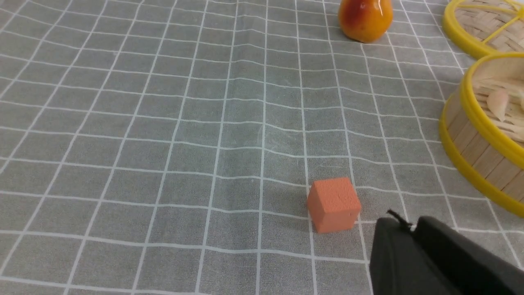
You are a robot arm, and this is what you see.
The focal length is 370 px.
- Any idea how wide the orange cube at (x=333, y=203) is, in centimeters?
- About 4.9 cm across.
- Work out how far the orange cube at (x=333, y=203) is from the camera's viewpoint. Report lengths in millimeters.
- That's 324 mm.
